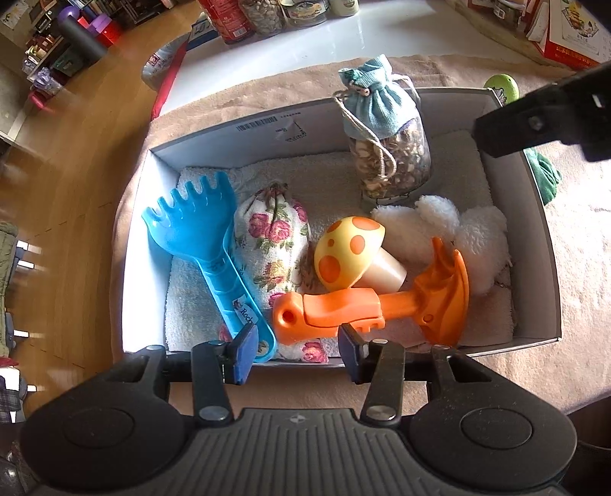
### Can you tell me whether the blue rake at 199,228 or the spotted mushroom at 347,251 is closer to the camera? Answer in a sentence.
Weighing the blue rake at 199,228 against the spotted mushroom at 347,251 for camera distance, the nearer is the spotted mushroom.

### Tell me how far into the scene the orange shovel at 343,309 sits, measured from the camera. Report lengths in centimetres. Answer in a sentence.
The z-distance from the camera to the orange shovel at 343,309 is 18.6 centimeters.

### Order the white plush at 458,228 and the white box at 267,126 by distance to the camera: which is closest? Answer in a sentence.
Of the white plush at 458,228 and the white box at 267,126, nearest the camera position is the white plush.

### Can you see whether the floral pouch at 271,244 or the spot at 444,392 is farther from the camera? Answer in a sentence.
In terms of distance to the camera, between the floral pouch at 271,244 and the spot at 444,392 the larger belongs to the floral pouch at 271,244.

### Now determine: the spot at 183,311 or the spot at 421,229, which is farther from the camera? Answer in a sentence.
Out of the spot at 183,311 and the spot at 421,229, the one further from the camera is the spot at 183,311.

